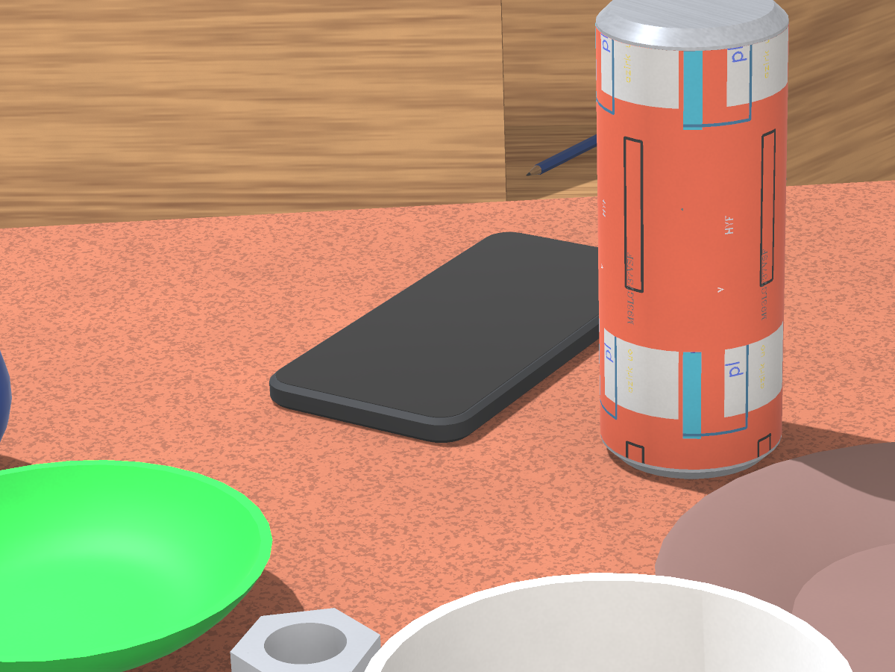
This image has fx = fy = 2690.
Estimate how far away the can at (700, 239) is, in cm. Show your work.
Real span ≈ 5.2 cm
Endpoints: (598, 239), (784, 239)
Span in pixels = 784 - 598 = 186 px
Distance = focal length * real span / span in pixels = 2690 * 5.2 / 186 = 75.2 cm
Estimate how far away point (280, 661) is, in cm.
65.1
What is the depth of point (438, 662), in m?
0.520
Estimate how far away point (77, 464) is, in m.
0.744
